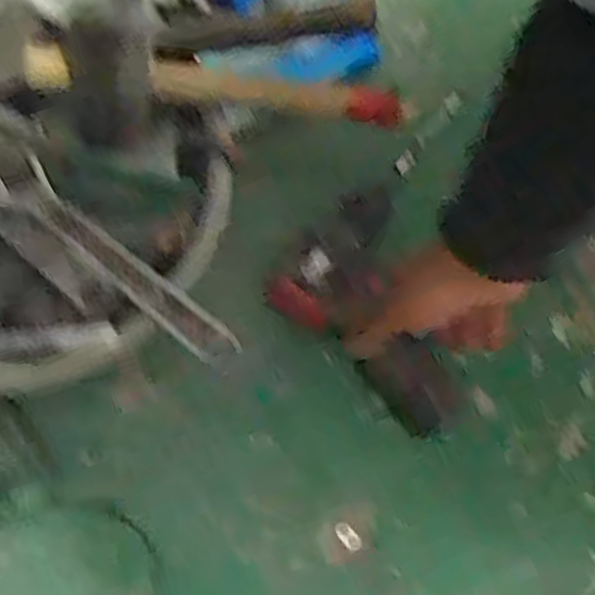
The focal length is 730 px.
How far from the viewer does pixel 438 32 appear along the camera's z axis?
30.35 inches

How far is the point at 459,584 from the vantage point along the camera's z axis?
62.9cm

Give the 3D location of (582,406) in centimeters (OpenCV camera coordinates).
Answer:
(25.2, 9.6, 66.3)

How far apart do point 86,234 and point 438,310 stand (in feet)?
0.906

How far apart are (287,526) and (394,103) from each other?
375mm

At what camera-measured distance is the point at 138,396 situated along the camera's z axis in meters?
0.625

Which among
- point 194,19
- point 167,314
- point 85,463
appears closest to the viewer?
point 167,314

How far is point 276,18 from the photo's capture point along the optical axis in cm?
77.4

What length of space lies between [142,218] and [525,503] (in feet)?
1.327

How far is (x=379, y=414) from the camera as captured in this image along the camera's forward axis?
2.168ft

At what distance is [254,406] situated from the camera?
0.646 meters

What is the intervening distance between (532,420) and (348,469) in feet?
0.556

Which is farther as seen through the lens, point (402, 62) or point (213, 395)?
point (402, 62)

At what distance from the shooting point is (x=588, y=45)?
1.097 feet

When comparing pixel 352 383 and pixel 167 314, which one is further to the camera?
pixel 352 383

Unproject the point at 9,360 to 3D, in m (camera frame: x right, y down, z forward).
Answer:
(-0.226, 0.049, 0.575)

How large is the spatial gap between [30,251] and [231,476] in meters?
0.255

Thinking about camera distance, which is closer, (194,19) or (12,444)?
(12,444)

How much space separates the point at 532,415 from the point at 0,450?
0.453 meters

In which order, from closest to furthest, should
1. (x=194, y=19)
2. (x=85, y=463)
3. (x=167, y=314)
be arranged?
(x=167, y=314) < (x=85, y=463) < (x=194, y=19)

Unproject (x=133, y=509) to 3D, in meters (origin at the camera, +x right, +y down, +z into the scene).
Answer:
(-0.138, 0.177, 0.629)

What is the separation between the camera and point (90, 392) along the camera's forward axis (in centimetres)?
62.2

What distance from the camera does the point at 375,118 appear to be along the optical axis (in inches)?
25.30
